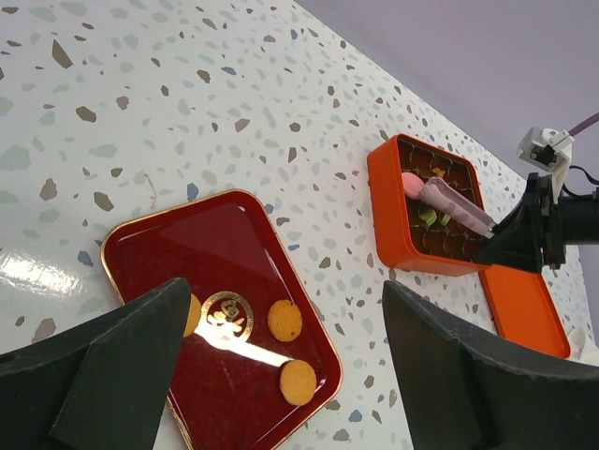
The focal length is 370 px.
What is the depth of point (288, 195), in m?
0.45
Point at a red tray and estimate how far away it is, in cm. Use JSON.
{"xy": [217, 241], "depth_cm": 38.1}
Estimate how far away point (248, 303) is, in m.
0.38
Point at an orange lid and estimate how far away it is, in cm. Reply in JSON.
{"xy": [518, 297], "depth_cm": 64.3}
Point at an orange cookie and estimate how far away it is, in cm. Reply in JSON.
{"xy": [284, 314], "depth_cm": 38.4}
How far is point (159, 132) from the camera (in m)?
0.39
